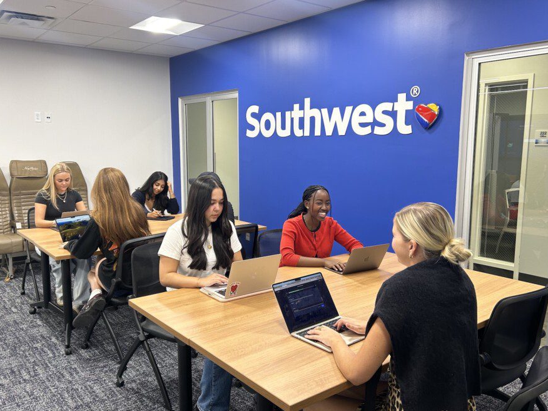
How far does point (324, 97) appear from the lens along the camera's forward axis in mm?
4737

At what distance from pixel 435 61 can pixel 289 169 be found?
1982 millimetres

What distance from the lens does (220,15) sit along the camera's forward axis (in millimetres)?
4694

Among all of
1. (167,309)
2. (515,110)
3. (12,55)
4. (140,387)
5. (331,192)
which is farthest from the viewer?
(12,55)

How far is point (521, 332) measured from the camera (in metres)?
2.08

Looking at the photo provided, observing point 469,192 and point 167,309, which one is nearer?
point 167,309

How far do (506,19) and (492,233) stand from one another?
5.21 ft

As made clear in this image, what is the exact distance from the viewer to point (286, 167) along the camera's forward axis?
5.28 metres

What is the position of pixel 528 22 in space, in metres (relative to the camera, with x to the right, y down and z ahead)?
(1.75, -1.26, 3.22)

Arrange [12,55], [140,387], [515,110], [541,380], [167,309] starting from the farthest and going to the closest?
1. [12,55]
2. [515,110]
3. [140,387]
4. [167,309]
5. [541,380]

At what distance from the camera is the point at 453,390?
1470mm

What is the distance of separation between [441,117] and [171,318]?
284 cm

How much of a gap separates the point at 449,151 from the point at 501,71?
2.28ft

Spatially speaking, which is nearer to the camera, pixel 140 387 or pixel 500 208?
pixel 140 387

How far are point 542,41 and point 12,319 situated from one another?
465 centimetres

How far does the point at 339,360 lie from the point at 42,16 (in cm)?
478

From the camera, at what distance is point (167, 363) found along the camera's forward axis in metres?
3.14

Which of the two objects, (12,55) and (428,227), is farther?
(12,55)

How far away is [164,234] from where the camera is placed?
10.1 feet

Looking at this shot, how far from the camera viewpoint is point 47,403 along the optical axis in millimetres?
2625

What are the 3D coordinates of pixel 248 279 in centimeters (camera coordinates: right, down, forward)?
(-13, 36, 221)

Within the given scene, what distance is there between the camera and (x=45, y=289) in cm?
391

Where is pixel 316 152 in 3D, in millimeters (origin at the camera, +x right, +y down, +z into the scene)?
(447, -558, 4883)
